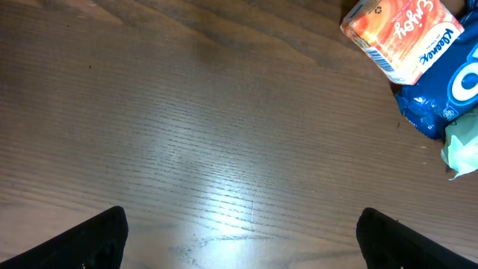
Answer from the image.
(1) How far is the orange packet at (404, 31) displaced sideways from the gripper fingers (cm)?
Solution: 12.2 centimetres to the right
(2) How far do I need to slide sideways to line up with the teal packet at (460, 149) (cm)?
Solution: 18.4 centimetres to the right
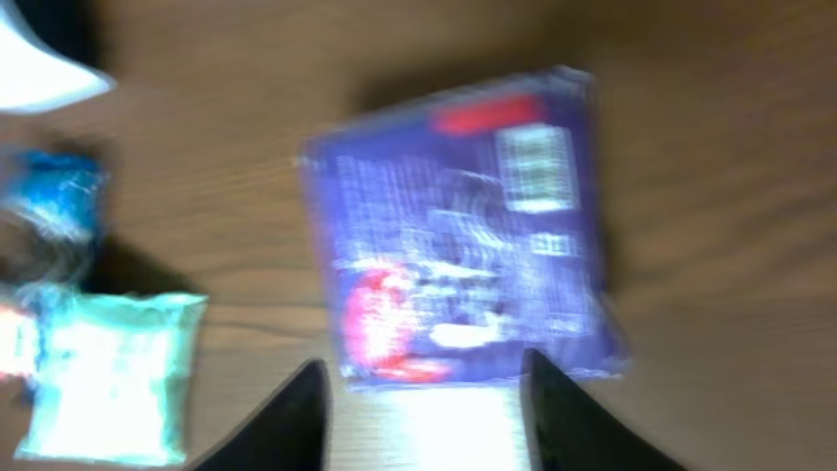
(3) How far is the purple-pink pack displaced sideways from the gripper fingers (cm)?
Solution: 1.4 centimetres to the right
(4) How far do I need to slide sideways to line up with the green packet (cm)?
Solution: 19.2 centimetres to the left
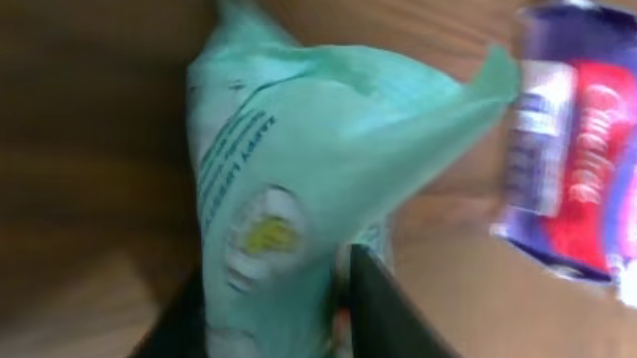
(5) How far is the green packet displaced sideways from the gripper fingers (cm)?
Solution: 0.9 centimetres to the right
